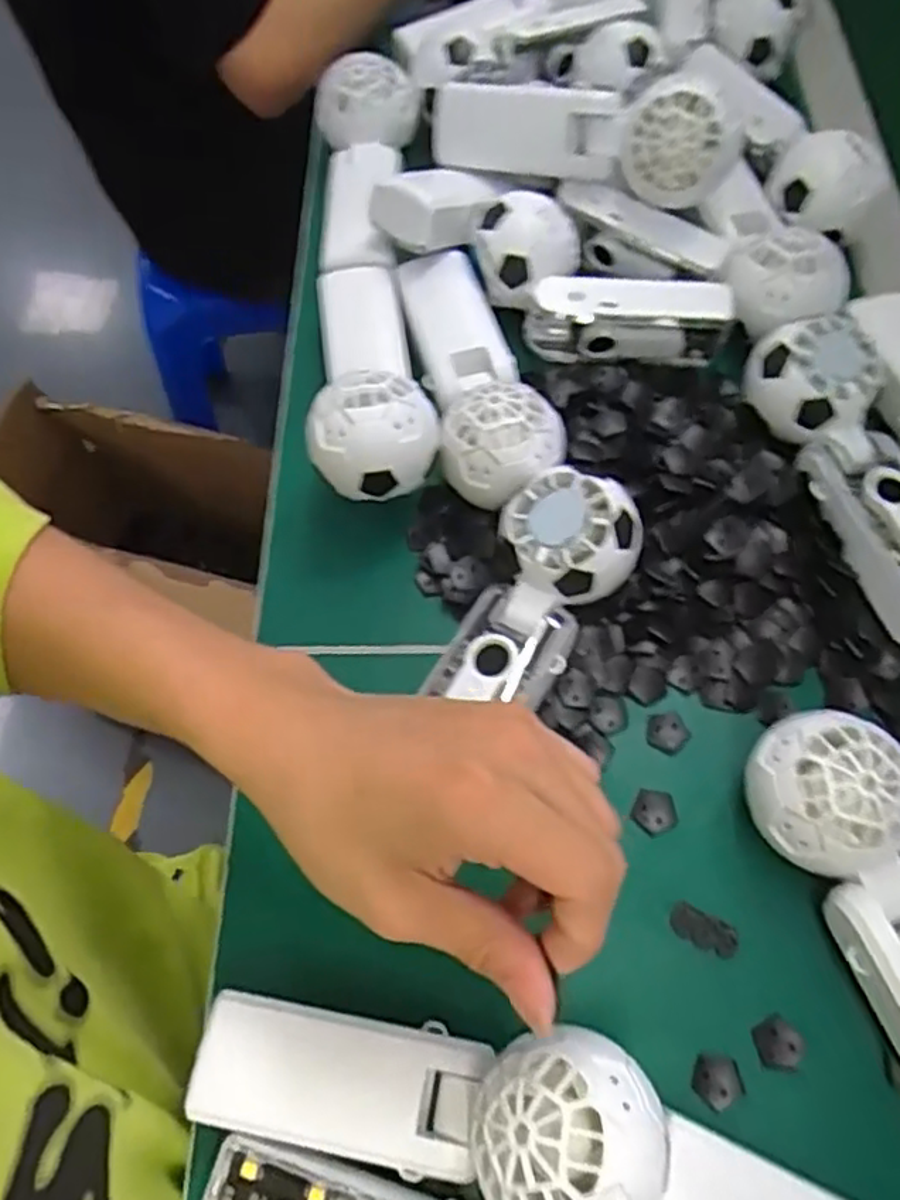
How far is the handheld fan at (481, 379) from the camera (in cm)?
44.5
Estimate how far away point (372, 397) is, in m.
0.41
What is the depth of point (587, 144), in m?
0.44
